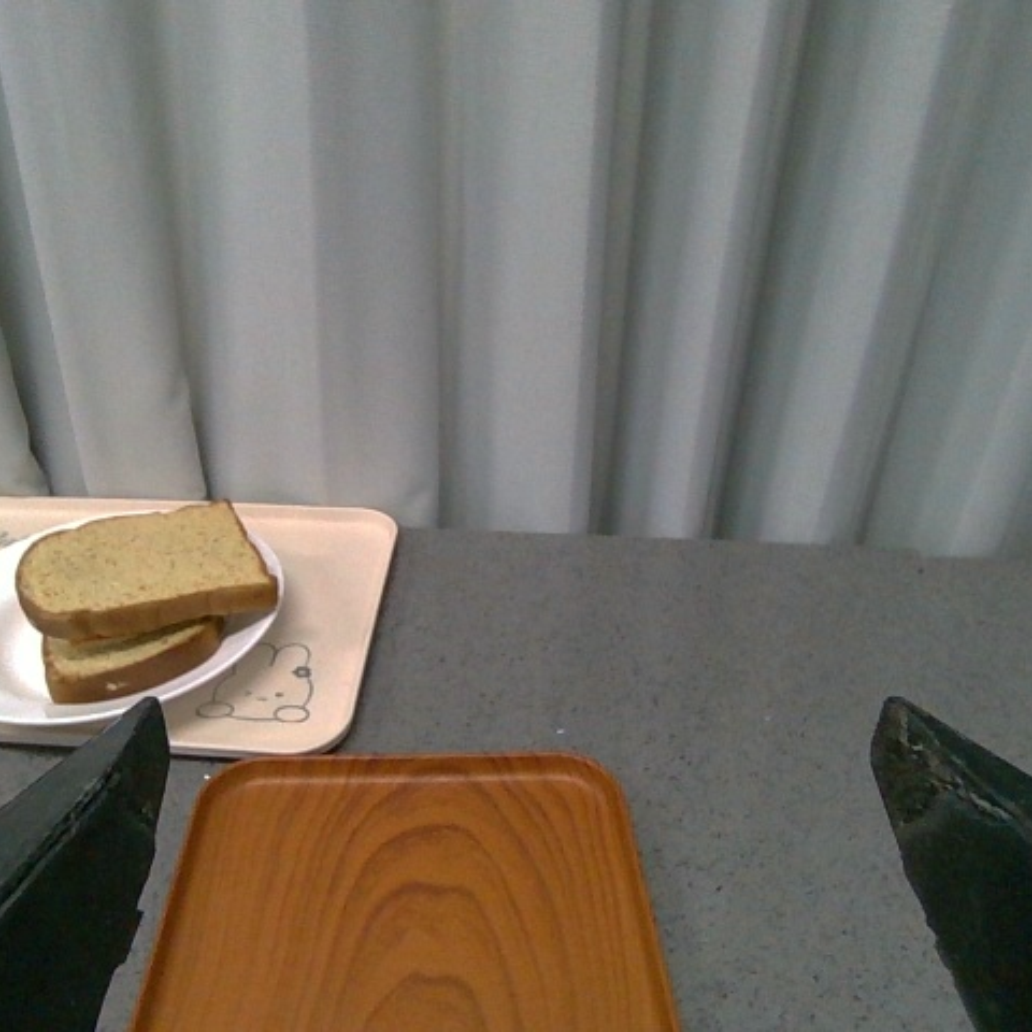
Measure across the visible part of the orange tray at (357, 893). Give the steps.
True size ≈ 21.9 cm
Opposite edges: (170, 893), (646, 893)
Size in the image = 646 - 170 = 476 px
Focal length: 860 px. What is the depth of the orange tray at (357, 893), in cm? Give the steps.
Depth = focal length · true size / size in the image = 860 · 21.9 / 476 = 39.6 cm
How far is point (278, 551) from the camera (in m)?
0.661
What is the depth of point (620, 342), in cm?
63.4
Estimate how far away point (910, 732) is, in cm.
9.3
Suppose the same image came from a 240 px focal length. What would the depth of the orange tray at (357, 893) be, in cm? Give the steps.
Depth = focal length · true size / size in the image = 240 · 21.9 / 476 = 11.0 cm
